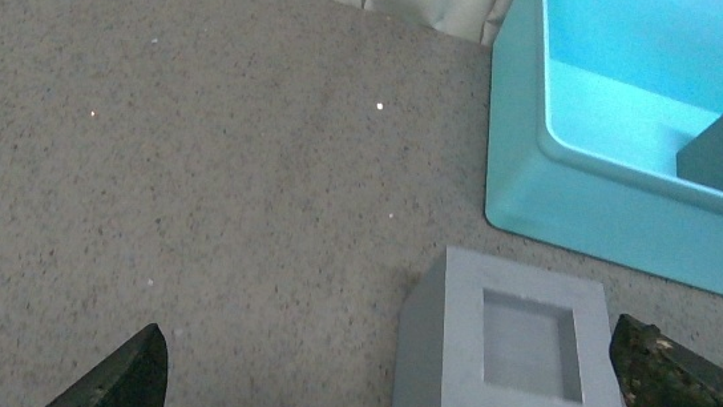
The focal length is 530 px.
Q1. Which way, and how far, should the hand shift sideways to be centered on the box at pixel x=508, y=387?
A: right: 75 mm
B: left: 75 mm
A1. A: right: 75 mm

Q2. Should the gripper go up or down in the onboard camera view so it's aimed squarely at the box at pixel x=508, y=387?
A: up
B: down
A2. B: down

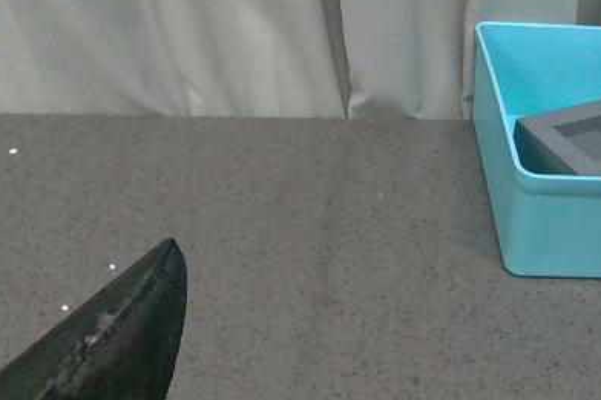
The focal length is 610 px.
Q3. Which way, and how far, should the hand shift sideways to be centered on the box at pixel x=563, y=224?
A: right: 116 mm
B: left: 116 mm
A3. A: right: 116 mm

